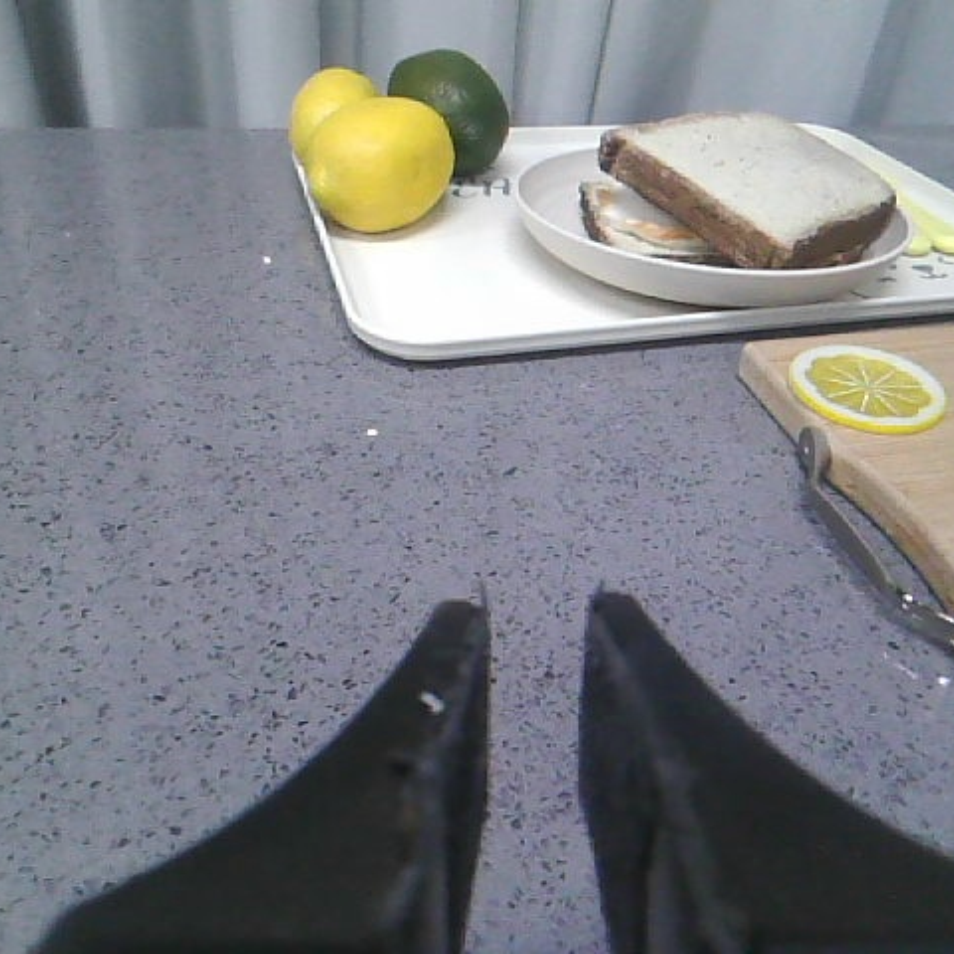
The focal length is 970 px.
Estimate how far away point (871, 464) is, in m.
0.334
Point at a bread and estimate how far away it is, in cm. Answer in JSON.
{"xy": [772, 193], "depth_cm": 45.0}
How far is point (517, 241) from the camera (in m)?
0.507
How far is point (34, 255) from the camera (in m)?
0.460
